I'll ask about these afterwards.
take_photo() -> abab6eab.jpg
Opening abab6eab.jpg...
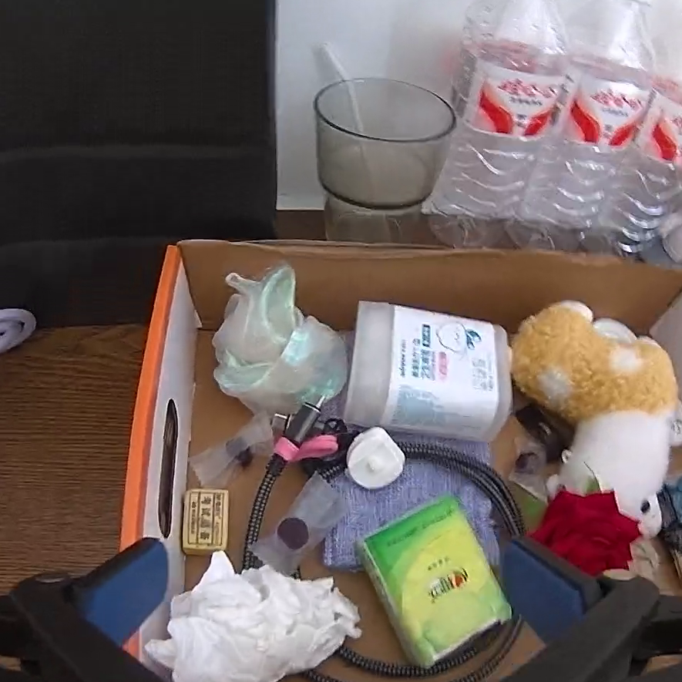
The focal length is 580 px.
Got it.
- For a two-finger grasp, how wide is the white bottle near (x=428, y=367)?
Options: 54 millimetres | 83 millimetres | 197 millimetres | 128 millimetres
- 83 millimetres
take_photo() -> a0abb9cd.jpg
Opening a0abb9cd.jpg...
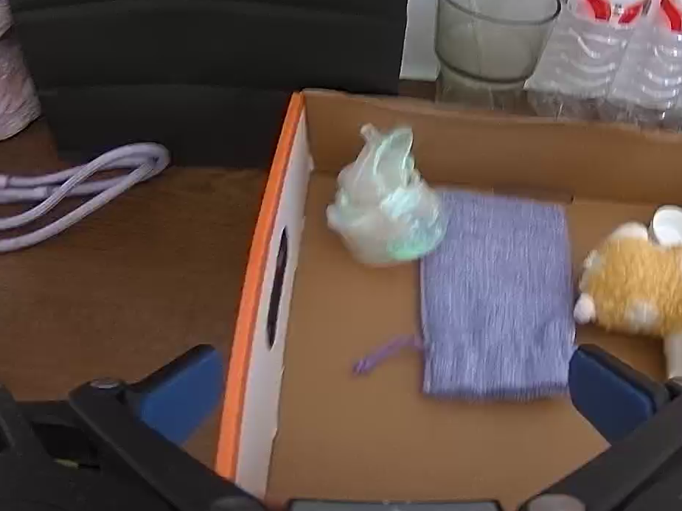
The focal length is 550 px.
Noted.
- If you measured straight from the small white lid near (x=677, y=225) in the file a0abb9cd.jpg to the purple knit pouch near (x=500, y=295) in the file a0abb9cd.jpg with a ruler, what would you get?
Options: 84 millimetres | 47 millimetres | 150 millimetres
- 150 millimetres
